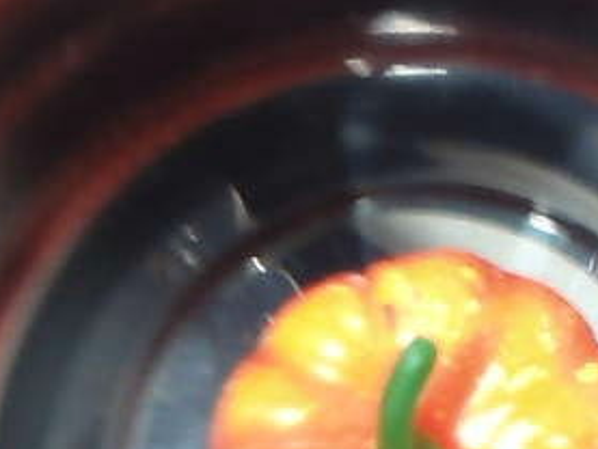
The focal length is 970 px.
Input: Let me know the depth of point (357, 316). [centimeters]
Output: ~15 centimeters.
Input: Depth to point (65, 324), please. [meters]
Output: ~0.21 meters.
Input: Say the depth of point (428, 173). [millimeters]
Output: ~225 millimeters.
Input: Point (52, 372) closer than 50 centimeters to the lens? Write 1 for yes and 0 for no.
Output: 1
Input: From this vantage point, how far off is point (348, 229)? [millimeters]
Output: ~230 millimeters.
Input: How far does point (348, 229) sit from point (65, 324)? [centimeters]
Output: ~7 centimeters.
